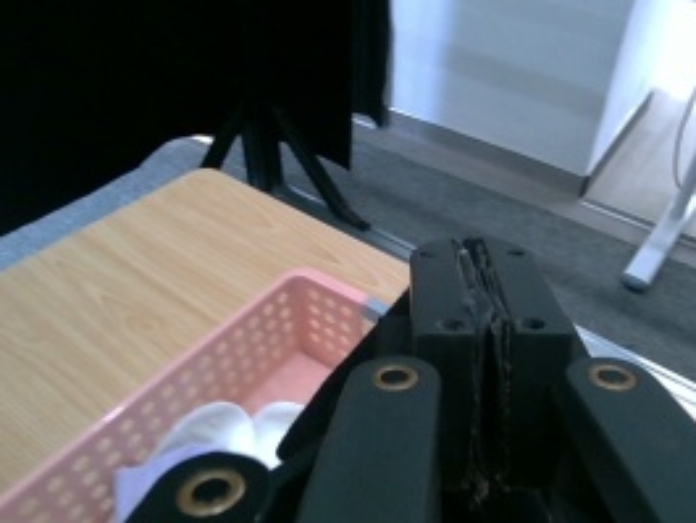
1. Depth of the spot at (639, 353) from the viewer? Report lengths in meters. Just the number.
1.24
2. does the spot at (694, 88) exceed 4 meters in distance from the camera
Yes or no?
no
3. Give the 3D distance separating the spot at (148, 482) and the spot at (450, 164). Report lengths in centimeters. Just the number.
159
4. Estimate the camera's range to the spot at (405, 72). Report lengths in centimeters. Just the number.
183
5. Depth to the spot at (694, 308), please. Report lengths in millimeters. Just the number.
1330
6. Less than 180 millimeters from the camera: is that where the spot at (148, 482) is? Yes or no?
no
